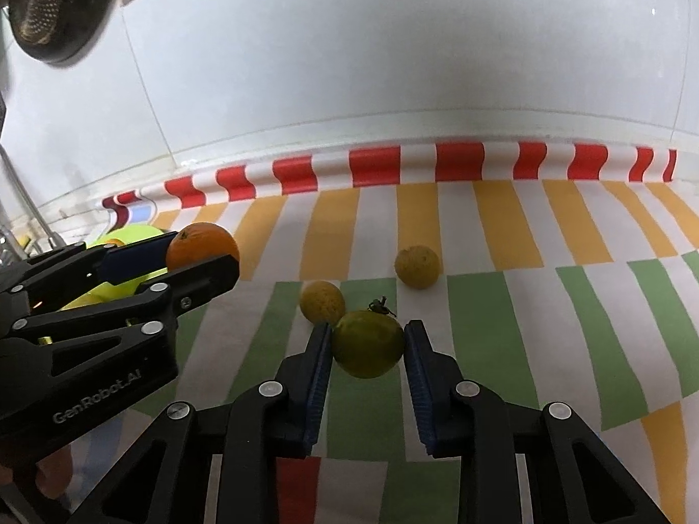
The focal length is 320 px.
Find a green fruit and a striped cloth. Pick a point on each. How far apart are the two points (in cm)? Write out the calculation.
Green fruit: pixel (367, 339), depth ~ 10.8 cm
Striped cloth: pixel (599, 296), depth ~ 16.4 cm
Gap in the image plane ~ 15.3 cm
Depth gap = 16.4 - 10.8 = 5.6 cm
Straight-line distance = sqrt(gap in the image plane**2 + depth gap**2) = sqrt(15.3**2 + 5.6**2) = 16.3 cm
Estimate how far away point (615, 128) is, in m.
0.231
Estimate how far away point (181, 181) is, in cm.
28.5
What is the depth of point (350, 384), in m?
0.154
